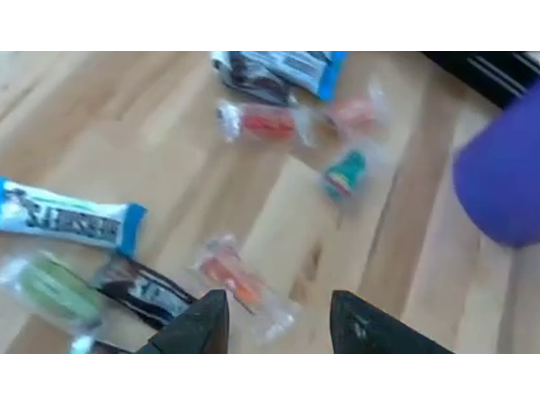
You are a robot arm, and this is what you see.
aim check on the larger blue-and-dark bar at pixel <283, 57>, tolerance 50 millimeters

No.

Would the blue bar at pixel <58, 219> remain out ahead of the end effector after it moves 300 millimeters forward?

No.

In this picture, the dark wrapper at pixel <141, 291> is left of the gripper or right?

Left, as far as I can tell.

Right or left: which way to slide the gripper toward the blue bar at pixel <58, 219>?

Left, no doubt.

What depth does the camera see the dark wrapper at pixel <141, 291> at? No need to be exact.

Maybe 243 millimeters.

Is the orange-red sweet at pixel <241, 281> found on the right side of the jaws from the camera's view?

No.

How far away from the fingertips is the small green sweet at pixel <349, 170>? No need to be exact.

243 millimeters, roughly.

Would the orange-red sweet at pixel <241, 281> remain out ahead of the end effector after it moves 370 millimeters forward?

No.

